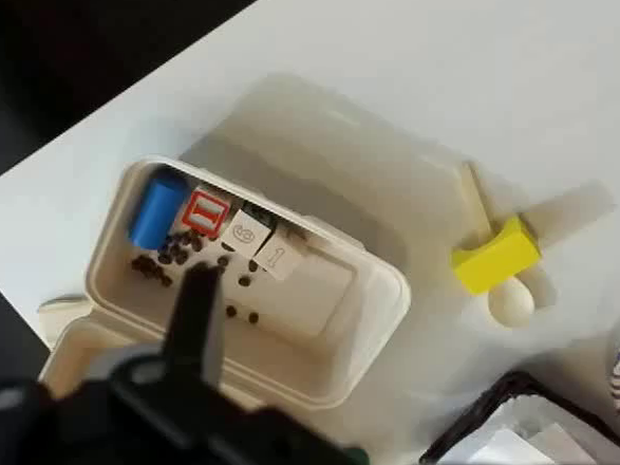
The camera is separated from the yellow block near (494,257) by 23.1 inches.
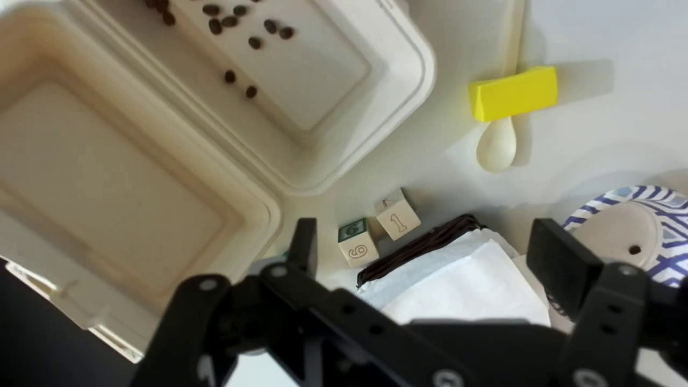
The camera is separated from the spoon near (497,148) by 13.8 inches.
